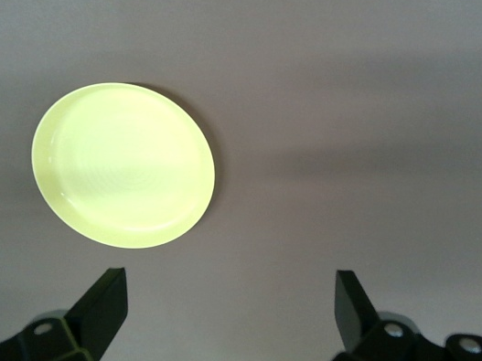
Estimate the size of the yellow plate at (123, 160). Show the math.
True span ≈ 18.5 cm
Edges: (33, 165), (213, 165)
Span in pixels = 213 - 33 = 180 px
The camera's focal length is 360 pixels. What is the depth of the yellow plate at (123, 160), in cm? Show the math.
Distance = focal length * true span / span in pixels = 360 * 18.5 / 180 = 37.0 cm
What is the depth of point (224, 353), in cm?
47.7
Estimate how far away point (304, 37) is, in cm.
33.8
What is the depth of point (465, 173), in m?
0.39
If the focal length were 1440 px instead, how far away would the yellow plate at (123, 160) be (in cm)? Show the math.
Distance = focal length * true span / span in pixels = 1440 * 18.5 / 180 = 148.0 cm
